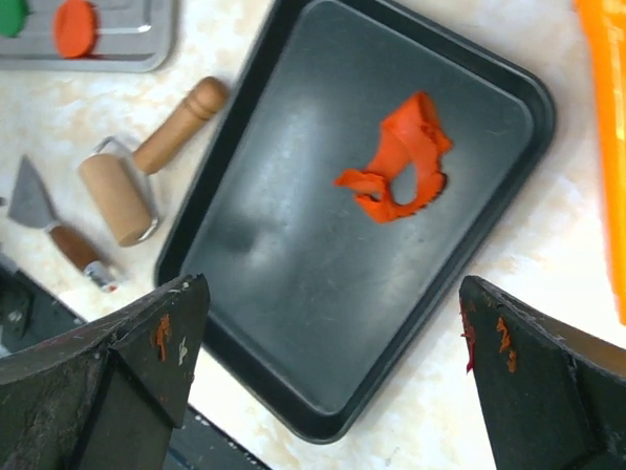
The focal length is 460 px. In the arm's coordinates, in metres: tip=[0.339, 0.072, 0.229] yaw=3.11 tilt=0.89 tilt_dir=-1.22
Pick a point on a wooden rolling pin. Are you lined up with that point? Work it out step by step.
Wooden rolling pin: pixel (114, 192)
Going straight down, the gripper lands at: (453, 233)
Offset right in the image ≈ -0.327 m
Offset up in the image ≈ 0.031 m
Image right, in the arm's axes = (cos(yaw), sin(yaw)) = (cos(3.11), sin(3.11)) = (-1.000, 0.032)
Image up, in the arm's axes = (-sin(yaw), cos(yaw)) = (-0.032, -1.000)
Move = offset right · image right + offset up · image up = -0.327 · (-1.000, 0.032) + 0.031 · (-0.032, -1.000) = (0.326, -0.041) m
Goal = tip + move = (0.339, 0.072) + (0.326, -0.041) = (0.665, 0.031) m
Distance to move = √(0.326² + (-0.041)²) = 0.329 m
Lined up (within 0.02 m)? 0.329 ≥ 0.02, so no
